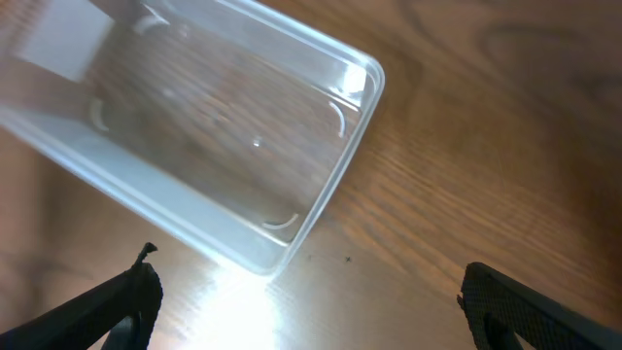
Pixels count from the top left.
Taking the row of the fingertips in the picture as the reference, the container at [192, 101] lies above it.
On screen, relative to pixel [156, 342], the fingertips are higher.
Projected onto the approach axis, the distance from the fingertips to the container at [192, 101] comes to 11.1 inches.
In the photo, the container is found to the left of the gripper.
